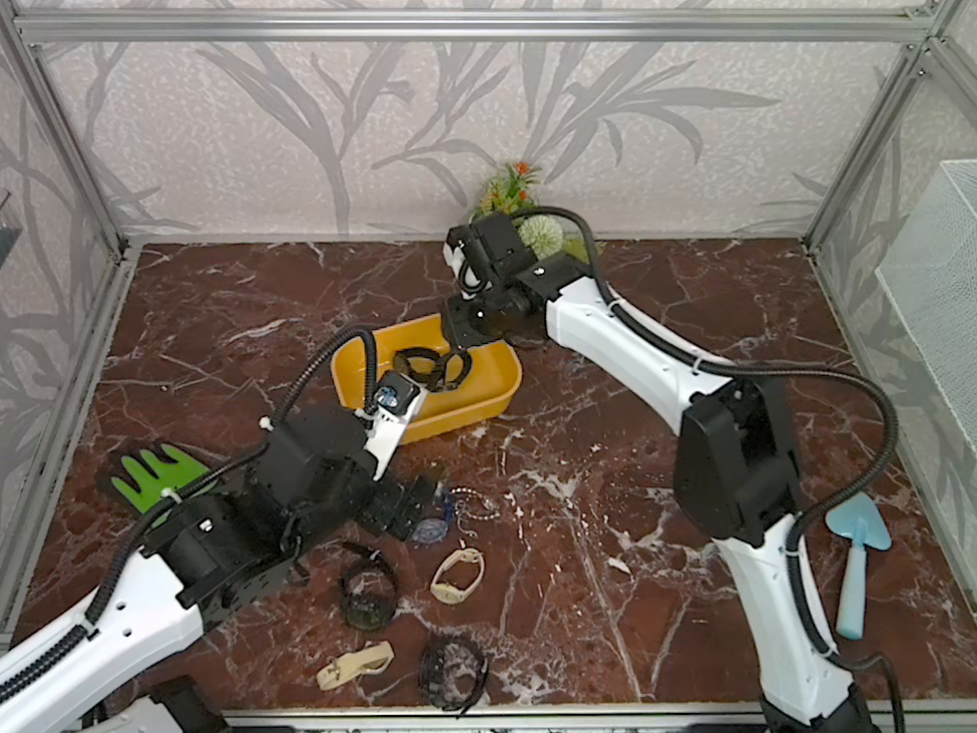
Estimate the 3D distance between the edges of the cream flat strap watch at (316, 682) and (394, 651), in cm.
8.8
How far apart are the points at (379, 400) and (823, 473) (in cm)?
67.4
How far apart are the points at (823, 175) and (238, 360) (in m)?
0.962
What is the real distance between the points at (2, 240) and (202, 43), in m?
0.399
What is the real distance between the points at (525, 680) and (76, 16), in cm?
97.6
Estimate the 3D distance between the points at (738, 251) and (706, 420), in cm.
74.3
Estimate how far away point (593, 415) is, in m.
1.027
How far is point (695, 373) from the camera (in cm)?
60.5
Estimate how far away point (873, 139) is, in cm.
108.6
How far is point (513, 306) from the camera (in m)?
0.731
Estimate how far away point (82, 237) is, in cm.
119.2
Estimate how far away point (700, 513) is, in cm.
60.5
